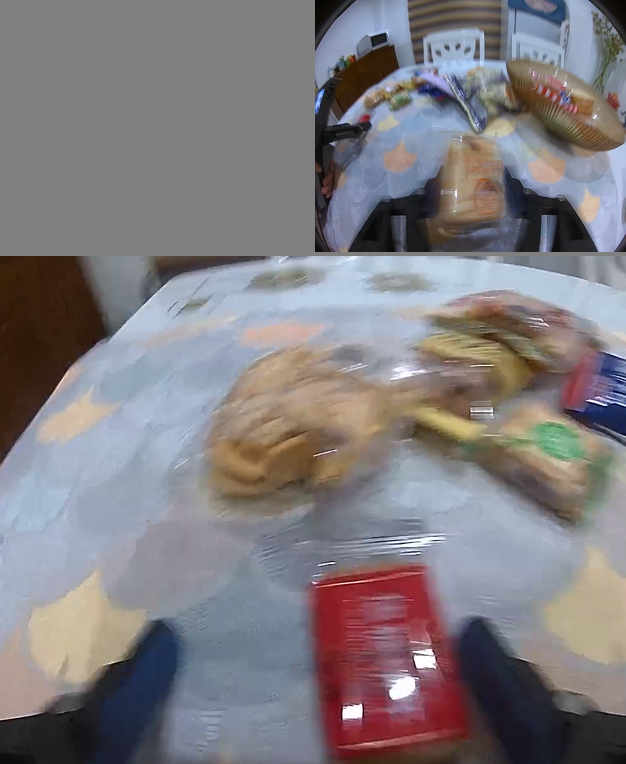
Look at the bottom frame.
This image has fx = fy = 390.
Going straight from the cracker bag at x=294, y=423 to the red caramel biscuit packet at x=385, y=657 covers 8.1 cm.
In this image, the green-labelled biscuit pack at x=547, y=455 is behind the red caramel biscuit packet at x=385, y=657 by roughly 3.8 cm.
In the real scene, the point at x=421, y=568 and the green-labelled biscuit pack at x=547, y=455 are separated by 7.2 cm, point to point.
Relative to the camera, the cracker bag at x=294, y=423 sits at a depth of 13.0 cm.
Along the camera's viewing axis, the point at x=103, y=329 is 134.0 cm out.
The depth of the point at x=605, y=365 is 17.1 cm.
